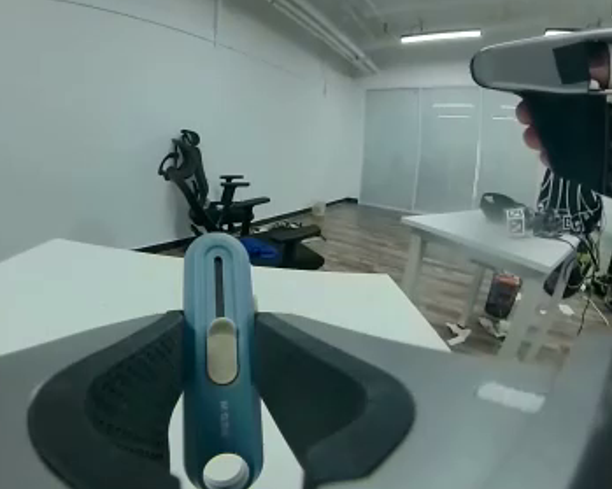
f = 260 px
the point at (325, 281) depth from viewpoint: 55.3 centimetres
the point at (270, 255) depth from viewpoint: 147.6 centimetres
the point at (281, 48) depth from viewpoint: 296.8 centimetres
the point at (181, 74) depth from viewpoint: 187.9 centimetres
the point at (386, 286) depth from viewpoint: 56.1 centimetres
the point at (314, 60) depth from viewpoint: 368.5 centimetres
